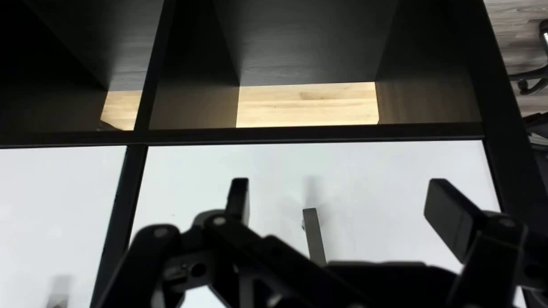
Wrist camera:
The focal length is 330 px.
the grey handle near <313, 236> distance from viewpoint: 26.0 centimetres
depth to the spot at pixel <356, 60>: 75.8 centimetres
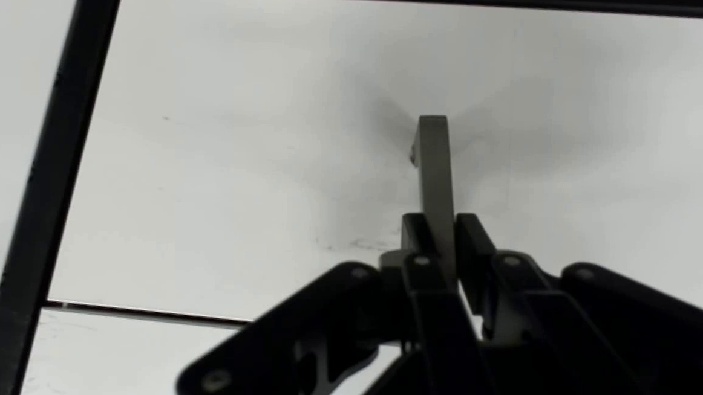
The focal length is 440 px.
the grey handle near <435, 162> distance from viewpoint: 17.1 centimetres
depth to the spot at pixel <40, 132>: 22.0 centimetres
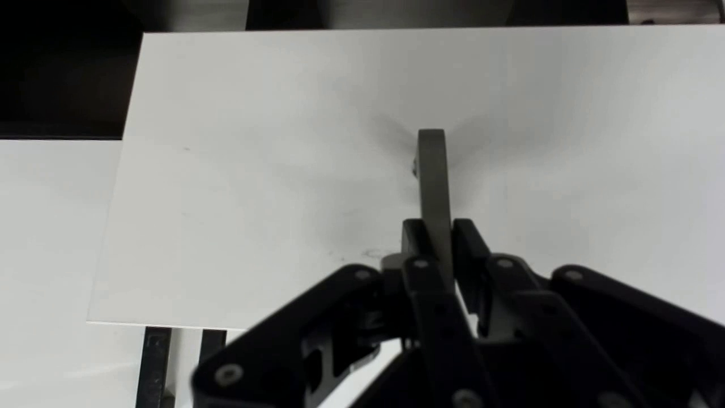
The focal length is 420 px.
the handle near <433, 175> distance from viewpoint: 17.1 centimetres
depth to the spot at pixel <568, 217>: 20.2 centimetres
